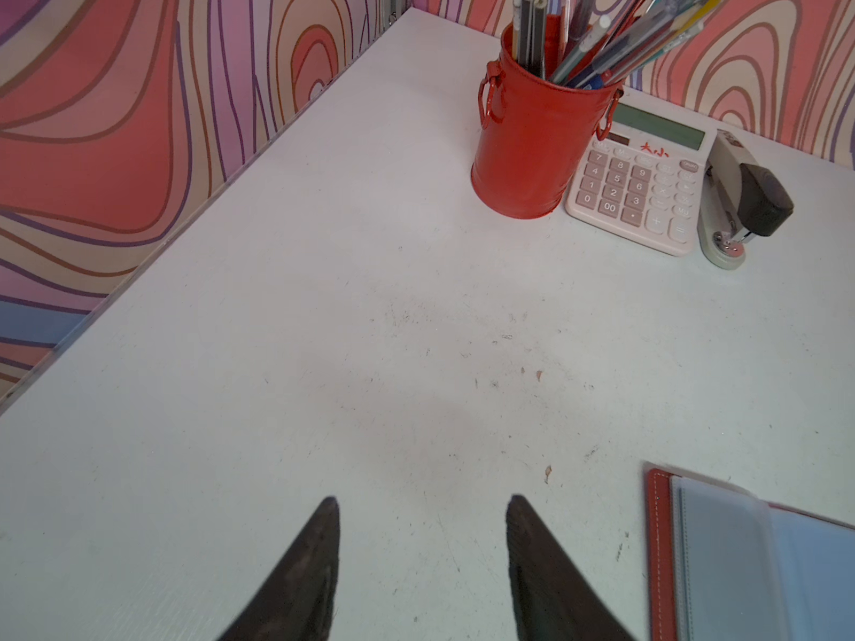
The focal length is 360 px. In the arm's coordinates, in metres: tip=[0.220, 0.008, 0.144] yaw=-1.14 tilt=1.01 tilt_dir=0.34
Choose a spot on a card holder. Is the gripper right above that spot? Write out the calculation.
Card holder: pixel (769, 567)
Going straight down, the gripper lands at: (391, 531)
Gap right in the picture ≈ 0.225 m
Gap up in the picture ≈ -0.019 m
Picture right, in the arm's axes = (cos(yaw), sin(yaw)) = (cos(-1.14), sin(-1.14)) = (0.418, -0.909)
Picture up, in the arm's axes = (-sin(yaw), cos(yaw)) = (0.909, 0.418)
Move = gap right · picture right + gap up · picture up = 0.225 · (0.418, -0.909) + (-0.019) · (0.909, 0.418) = (0.077, -0.212) m
Target = tip + move = (0.220, 0.008) + (0.077, -0.212) = (0.297, -0.204) m
Distance to move = √(0.077² + (-0.212)²) = 0.226 m
Lined up (within 0.02 m)? 0.226 ≥ 0.02, so no
